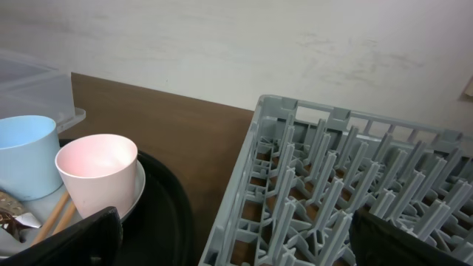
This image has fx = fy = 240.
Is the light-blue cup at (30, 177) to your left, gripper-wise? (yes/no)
Yes
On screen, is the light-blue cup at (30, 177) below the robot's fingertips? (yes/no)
No.
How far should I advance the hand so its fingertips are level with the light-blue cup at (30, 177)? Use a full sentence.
Counting only the direction the gripper points, the light-blue cup at (30, 177) is ahead of the jaw tips by 149 mm.
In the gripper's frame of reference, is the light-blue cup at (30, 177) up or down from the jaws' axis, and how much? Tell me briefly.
It's 87 mm down.
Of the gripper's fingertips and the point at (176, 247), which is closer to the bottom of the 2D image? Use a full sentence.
The point at (176, 247) is nearer the bottom of the 2D image than the gripper's fingertips.
